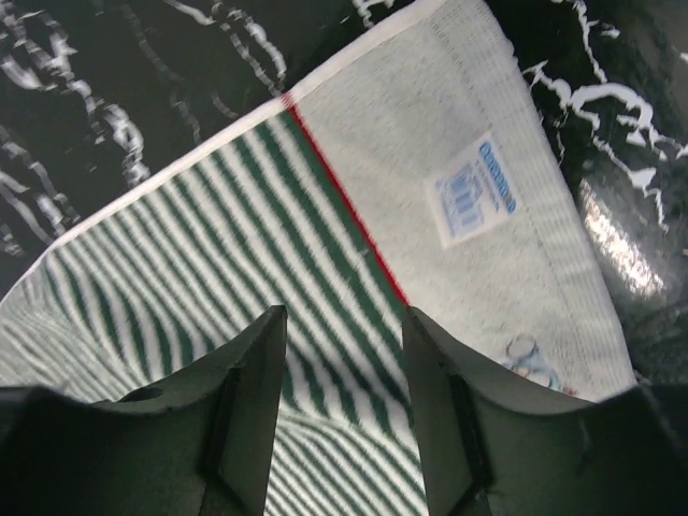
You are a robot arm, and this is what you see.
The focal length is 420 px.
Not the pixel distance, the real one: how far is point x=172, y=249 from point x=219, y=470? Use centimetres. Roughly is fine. 21 cm
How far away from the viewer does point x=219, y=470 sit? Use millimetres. 74 mm
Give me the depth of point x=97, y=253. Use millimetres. 294 mm
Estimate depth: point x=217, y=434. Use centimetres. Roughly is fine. 7 cm
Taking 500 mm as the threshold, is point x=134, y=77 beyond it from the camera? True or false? false
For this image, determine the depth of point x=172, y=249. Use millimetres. 264 mm
